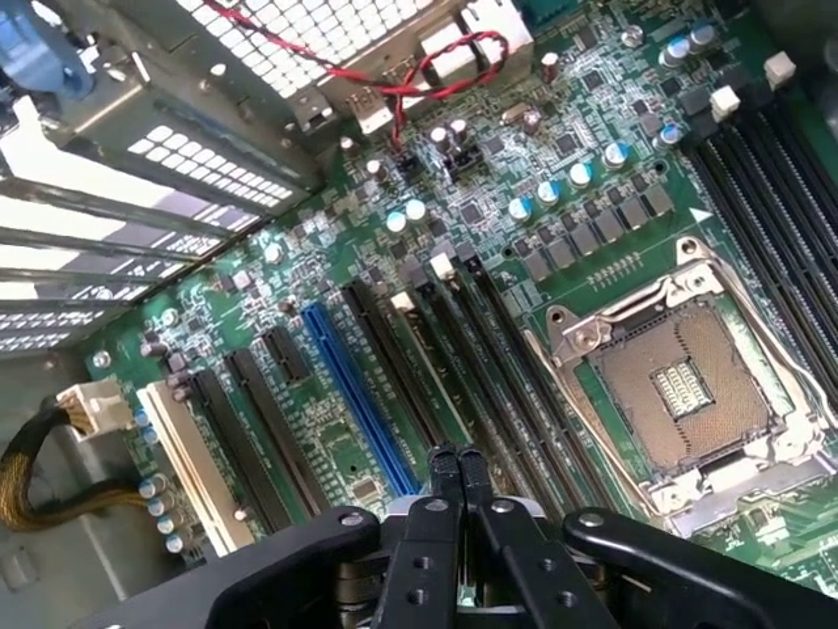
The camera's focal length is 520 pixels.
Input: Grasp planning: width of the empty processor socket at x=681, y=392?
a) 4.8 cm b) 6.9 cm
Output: a
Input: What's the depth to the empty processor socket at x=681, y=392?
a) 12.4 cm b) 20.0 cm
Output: b
